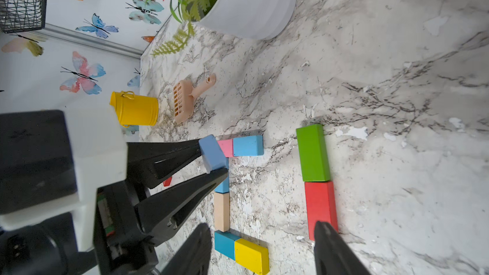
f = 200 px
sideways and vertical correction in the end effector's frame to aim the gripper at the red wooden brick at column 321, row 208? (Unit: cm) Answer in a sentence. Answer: The gripper should go 7 centimetres right and 9 centimetres down.
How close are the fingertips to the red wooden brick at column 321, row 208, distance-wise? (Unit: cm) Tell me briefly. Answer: 14 centimetres, roughly.
